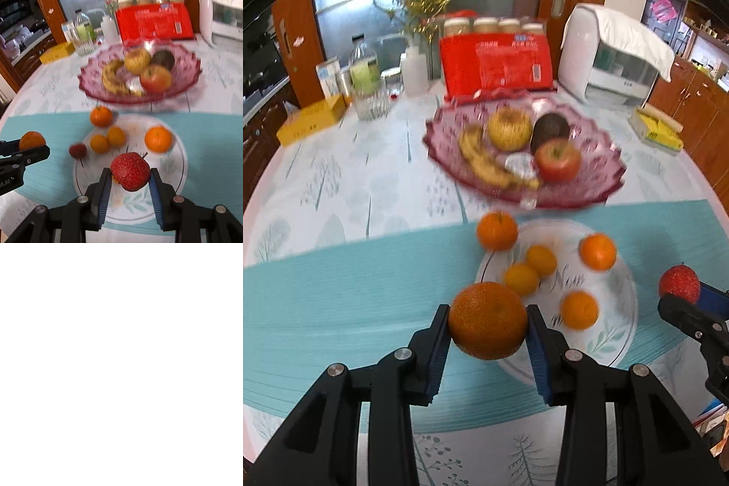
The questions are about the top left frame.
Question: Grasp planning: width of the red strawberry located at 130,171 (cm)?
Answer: 3.2

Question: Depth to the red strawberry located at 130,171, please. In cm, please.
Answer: 10.5

